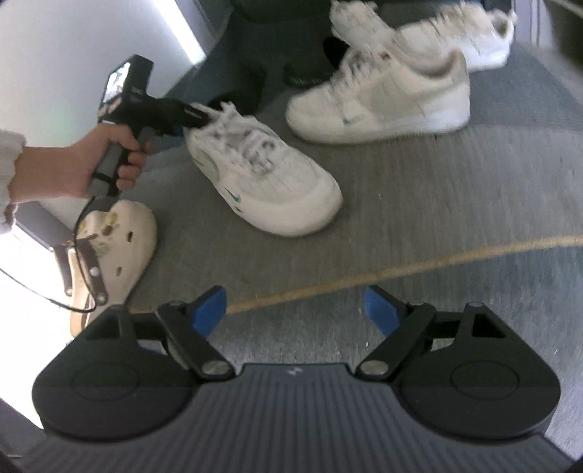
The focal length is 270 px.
pixel x=438, y=258 depth ... 9.7 inches
nearer the camera, pixel x=100, y=164 or pixel x=199, y=91 ... Pixel x=100, y=164
d_depth(pixel x=164, y=237, pixel x=371, y=128) ... 2.2 inches
pixel x=495, y=269 vs pixel x=482, y=201 nearer ... Pixel x=495, y=269
3D dist pixel x=495, y=269 to pixel x=199, y=91 ... 32.1 inches
